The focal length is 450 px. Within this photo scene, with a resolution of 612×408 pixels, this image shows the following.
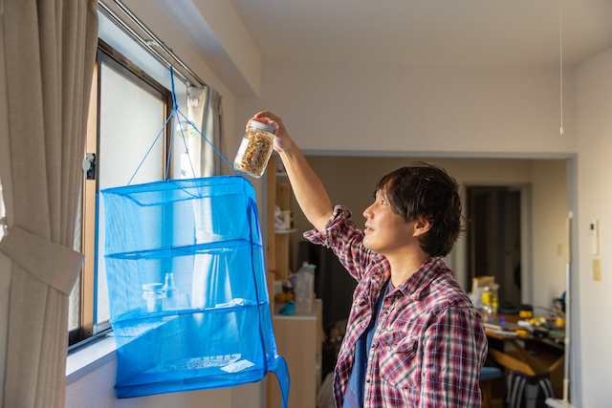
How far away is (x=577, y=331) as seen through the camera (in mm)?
3248

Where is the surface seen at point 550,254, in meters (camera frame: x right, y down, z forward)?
(2.44, 0.51, 4.54)

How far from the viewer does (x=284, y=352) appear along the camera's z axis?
3264 millimetres

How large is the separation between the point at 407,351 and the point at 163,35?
151 centimetres

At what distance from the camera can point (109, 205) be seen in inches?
55.6

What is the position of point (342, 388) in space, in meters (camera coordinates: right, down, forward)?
(0.11, 0.54, 1.33)

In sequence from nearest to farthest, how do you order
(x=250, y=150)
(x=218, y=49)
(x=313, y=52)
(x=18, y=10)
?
(x=18, y=10), (x=250, y=150), (x=218, y=49), (x=313, y=52)

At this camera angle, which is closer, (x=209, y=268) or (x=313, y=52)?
(x=209, y=268)

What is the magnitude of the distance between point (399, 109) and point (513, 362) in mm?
2366

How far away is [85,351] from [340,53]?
237 cm

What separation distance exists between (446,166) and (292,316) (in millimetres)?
2356

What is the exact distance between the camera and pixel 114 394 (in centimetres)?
146

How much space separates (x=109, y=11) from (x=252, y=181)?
1856mm

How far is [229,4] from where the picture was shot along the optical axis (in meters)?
2.30

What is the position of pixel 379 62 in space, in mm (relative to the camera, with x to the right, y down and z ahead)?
(522, -1009, 3244)

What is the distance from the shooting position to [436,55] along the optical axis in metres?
3.09

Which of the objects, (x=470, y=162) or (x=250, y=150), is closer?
(x=250, y=150)

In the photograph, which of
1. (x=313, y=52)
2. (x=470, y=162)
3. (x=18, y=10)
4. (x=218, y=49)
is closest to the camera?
(x=18, y=10)

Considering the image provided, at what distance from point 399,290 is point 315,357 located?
2179 mm

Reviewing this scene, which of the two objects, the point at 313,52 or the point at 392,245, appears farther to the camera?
the point at 313,52

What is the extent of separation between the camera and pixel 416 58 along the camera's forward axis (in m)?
3.16

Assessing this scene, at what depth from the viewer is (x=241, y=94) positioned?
3.12 meters

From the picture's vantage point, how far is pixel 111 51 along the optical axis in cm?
174
